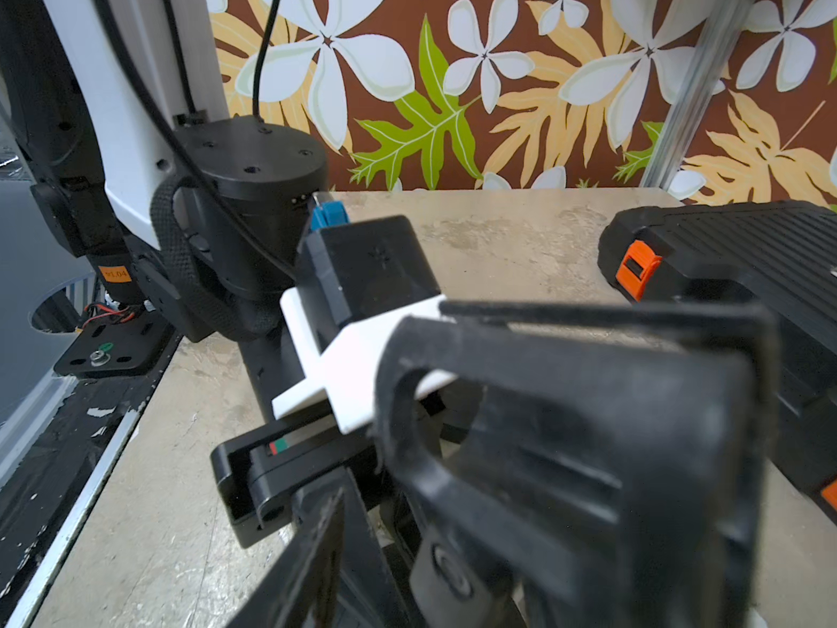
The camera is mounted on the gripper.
> Moving forward 31cm along where it's aimed, does the hand stay short of the black tool case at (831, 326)?
(A) No
(B) Yes
A
> Checking alignment with the black tool case: does the arm go left or right?
(A) left
(B) right
B
